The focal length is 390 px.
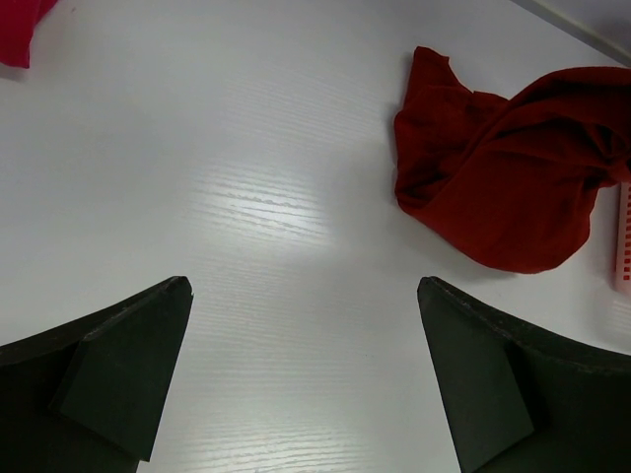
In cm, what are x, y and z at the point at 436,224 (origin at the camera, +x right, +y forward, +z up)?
(10.3, 33.8, 1.6)

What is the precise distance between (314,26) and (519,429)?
1.151 ft

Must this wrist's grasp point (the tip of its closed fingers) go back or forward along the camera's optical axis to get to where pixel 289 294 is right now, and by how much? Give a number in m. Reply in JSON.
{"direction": "forward", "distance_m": 0.159}

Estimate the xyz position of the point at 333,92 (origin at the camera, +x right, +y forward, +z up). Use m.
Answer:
(0.014, 0.342, 0.133)

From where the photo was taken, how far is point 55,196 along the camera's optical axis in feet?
0.815

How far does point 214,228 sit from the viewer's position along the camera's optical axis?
0.289m

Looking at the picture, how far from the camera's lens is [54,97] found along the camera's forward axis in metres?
0.253

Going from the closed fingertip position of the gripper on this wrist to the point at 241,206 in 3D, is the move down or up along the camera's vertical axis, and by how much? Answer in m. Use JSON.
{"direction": "up", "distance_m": 0.044}

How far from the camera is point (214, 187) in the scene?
0.956 feet

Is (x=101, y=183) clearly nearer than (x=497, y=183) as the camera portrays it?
Yes

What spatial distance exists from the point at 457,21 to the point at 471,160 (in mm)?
218

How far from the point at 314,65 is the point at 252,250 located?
6.76 inches

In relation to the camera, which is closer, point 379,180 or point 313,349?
point 313,349

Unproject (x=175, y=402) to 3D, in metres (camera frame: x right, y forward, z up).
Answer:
(-0.100, 0.267, -0.112)

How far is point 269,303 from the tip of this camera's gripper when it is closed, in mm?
158

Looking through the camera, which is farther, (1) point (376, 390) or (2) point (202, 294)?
(1) point (376, 390)

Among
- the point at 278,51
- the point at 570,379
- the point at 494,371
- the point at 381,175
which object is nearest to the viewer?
the point at 570,379

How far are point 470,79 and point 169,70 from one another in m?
0.308

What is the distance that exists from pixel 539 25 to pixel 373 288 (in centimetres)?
40.1

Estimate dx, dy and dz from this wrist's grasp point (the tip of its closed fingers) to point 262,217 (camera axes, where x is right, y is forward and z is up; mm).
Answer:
(-38, 155, 36)

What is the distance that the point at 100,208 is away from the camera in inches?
10.17

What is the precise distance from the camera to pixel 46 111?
250 millimetres

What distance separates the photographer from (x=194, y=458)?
26.9 centimetres

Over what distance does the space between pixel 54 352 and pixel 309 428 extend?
0.870 feet

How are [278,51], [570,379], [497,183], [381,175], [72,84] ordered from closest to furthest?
[570,379] → [72,84] → [497,183] → [278,51] → [381,175]

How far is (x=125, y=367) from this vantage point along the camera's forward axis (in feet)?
0.328

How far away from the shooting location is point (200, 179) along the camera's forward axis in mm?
288
